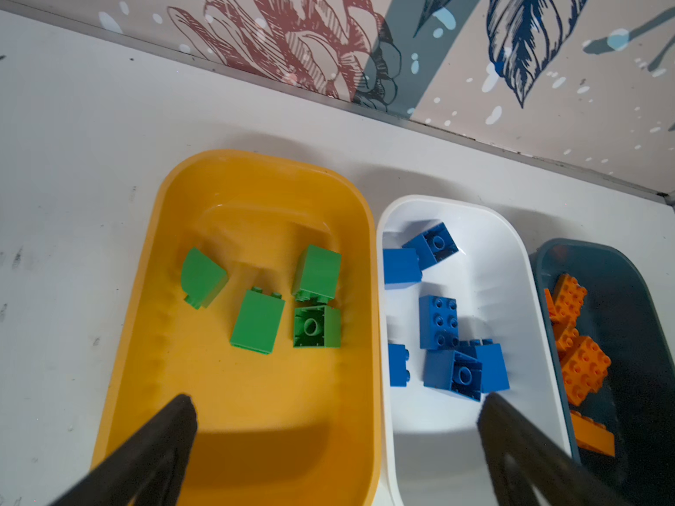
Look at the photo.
**Left or right of the claw is the yellow tub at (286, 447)?**
left

**Looking down from my wrist, is the blue brick at (437, 309) off to my left?**
No

**Do we move right or left to line up with the blue lego at (434, 246)?**
Right, I think.

**In the gripper's own coordinates, how far up or down is the yellow tub from its approach axis (centimeters)?**
Estimate: 15.4 centimeters down.

**what is distance of the yellow tub to the camera
Give it in centimeters.**
It's about 23.2 centimeters away.

**camera to the blue lego at (434, 246) distance pls
Give it in centimeters.**
Roughly 28.6 centimeters from the viewpoint.

**How much approach distance remains between the fingertips and the blue brick at (437, 309) (centimeters)?**
16.5 centimeters ahead.

